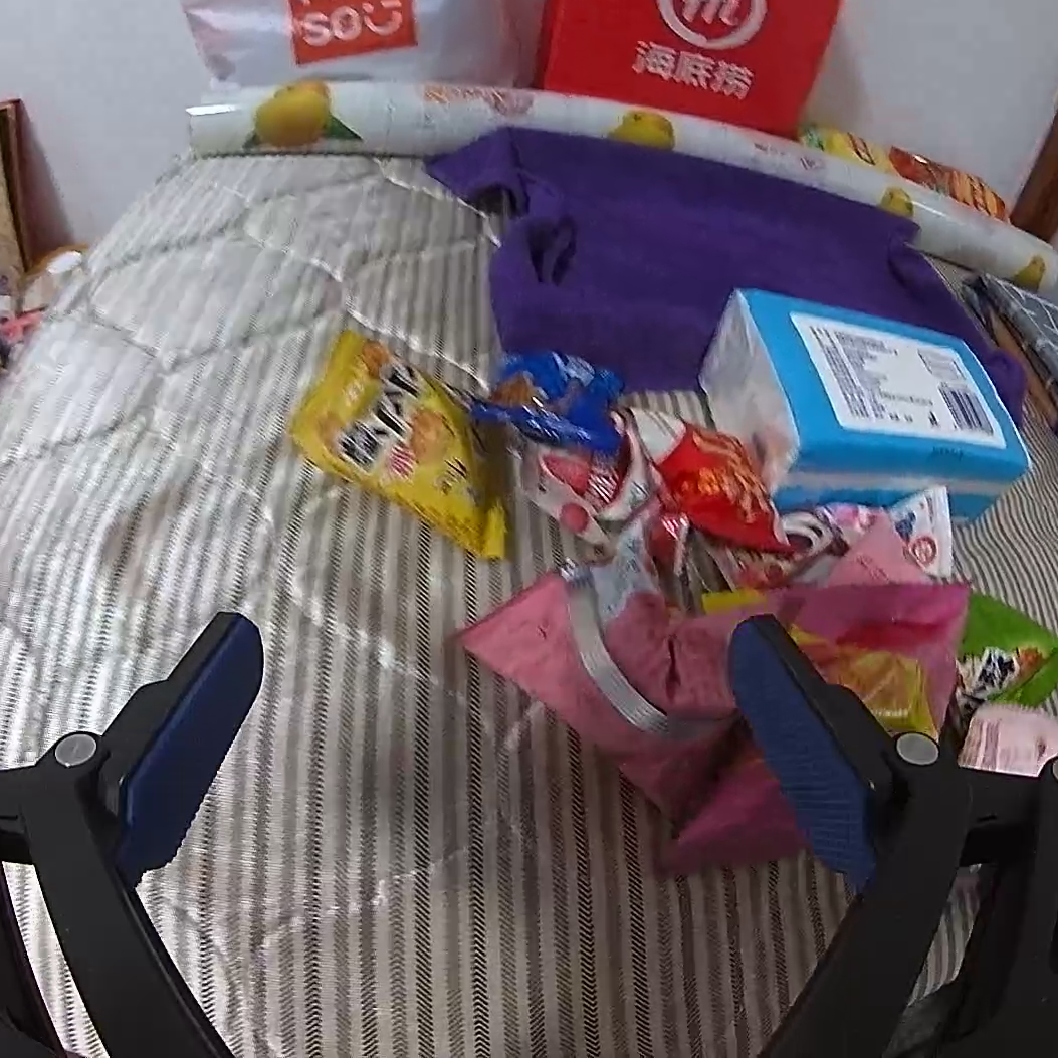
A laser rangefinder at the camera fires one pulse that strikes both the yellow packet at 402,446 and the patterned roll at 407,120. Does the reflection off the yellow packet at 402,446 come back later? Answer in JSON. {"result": "no"}
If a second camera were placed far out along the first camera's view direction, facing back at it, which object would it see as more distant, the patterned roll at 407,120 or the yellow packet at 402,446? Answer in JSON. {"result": "the yellow packet"}
